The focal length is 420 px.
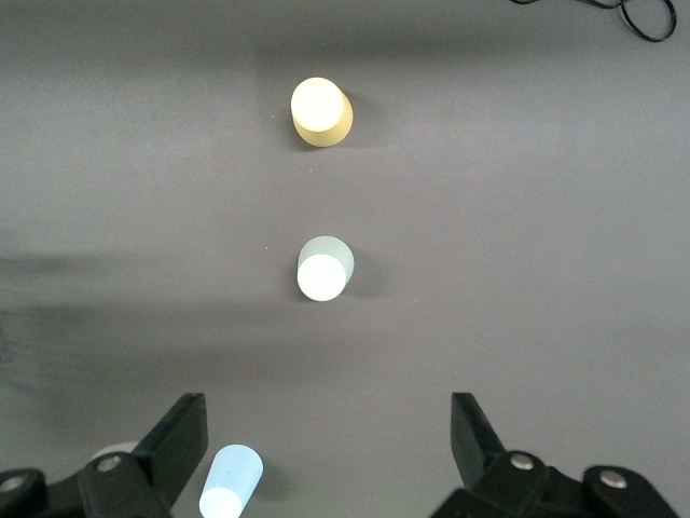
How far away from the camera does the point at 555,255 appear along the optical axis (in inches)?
22.11

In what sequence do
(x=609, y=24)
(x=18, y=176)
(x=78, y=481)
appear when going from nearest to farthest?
(x=78, y=481) → (x=609, y=24) → (x=18, y=176)

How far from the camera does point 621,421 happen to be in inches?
23.85

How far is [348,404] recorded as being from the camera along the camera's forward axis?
1.996ft

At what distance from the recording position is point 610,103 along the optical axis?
1.722 ft

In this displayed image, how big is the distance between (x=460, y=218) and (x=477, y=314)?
136 mm

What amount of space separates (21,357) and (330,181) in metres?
0.520

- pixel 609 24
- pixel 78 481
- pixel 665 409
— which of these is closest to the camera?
pixel 78 481

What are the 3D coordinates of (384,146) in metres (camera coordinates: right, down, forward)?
(0.047, -0.148, 0.539)

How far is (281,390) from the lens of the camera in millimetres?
606

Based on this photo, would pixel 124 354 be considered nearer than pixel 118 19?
No

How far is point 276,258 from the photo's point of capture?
1.868 feet

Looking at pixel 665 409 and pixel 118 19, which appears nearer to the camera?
pixel 118 19

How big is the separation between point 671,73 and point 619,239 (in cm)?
21.2

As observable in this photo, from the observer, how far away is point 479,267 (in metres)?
0.567

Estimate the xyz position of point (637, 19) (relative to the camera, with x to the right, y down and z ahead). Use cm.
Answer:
(35.5, -29.5, 50.7)

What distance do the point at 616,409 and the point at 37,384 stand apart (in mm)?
852

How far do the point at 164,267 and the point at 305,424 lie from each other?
0.305m

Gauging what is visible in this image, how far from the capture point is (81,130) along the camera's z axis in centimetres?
54.2

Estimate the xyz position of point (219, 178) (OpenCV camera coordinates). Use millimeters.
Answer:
(-170, -108, 551)

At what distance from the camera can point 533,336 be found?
0.584m

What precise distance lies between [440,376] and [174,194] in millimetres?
446

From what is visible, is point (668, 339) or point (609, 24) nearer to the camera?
point (609, 24)
